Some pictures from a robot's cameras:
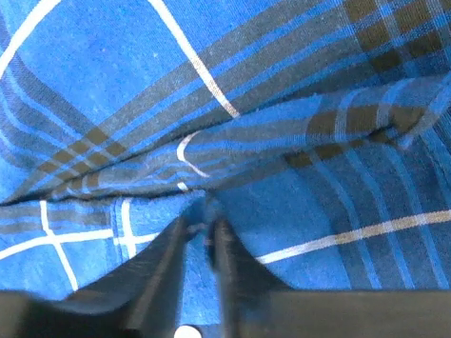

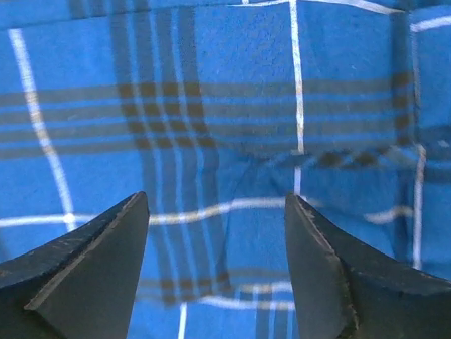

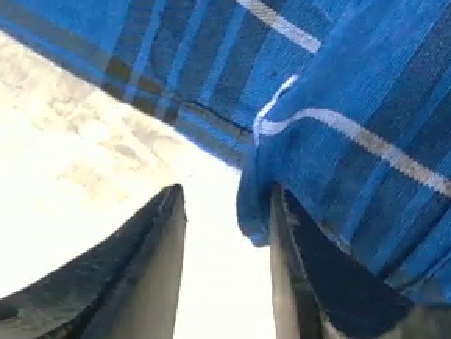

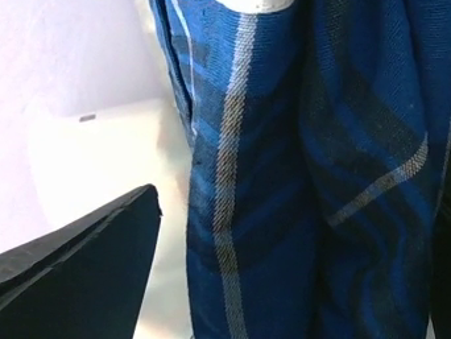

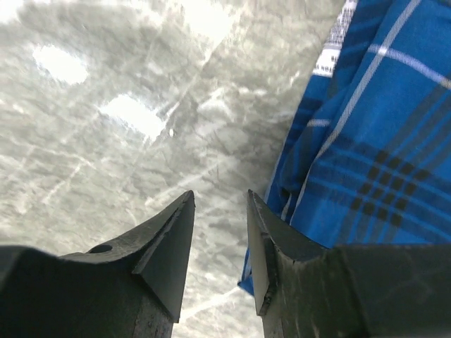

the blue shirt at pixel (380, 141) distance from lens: 0.152 meters.
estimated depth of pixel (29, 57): 0.175 meters.
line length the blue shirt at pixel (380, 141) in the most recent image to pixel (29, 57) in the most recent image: 0.221 meters.
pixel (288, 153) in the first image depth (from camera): 0.118 meters.
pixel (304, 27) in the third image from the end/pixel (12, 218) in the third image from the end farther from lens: Pixel (12, 218) in the third image from the end.
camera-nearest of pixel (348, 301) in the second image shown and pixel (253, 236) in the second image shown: Pixel (348, 301) in the second image shown.
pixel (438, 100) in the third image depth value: 0.129 meters.
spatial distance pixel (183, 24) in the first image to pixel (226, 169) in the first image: 0.047 meters.
